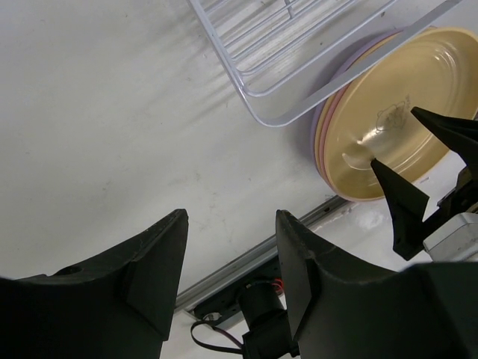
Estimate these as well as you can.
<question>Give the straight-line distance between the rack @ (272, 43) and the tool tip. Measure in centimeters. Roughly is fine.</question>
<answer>19 cm</answer>
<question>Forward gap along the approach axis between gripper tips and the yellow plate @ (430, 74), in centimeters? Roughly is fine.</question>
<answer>22 cm</answer>
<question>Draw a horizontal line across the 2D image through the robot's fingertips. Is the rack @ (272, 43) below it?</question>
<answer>no</answer>
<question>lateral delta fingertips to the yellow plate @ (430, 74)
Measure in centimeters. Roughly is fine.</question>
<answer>22 cm right</answer>
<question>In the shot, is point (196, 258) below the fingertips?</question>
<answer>yes</answer>
